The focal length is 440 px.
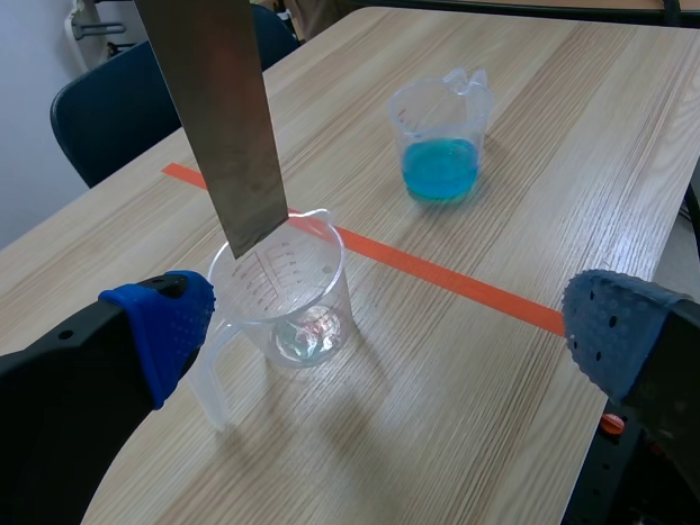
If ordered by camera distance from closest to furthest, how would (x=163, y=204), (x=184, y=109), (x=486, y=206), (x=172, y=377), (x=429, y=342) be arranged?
(x=172, y=377) → (x=184, y=109) → (x=429, y=342) → (x=486, y=206) → (x=163, y=204)

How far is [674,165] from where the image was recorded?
0.415 metres

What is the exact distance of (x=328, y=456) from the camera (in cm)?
28.9

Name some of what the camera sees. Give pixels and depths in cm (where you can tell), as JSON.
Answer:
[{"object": "blue beaker", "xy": [441, 141]}, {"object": "clear beaker", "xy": [288, 296]}, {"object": "dark blue chair", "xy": [114, 117], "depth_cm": 63.8}]

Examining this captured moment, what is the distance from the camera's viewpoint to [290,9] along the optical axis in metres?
1.978

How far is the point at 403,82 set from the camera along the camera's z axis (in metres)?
0.615

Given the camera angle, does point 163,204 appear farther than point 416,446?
Yes

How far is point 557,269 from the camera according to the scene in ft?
1.173

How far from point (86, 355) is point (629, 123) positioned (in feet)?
1.808

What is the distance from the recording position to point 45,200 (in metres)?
1.859

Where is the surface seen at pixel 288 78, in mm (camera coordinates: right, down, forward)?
(-94, -284, 685)

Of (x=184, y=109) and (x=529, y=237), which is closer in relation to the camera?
(x=184, y=109)

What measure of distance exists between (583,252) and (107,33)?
229.9 cm

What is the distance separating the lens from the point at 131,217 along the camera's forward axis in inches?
20.17

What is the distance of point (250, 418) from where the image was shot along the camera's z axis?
1.040 ft

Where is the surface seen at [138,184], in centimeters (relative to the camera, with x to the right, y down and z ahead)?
(-26.5, -9.7, 55.6)

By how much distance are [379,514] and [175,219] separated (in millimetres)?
374

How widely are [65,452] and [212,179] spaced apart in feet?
0.543
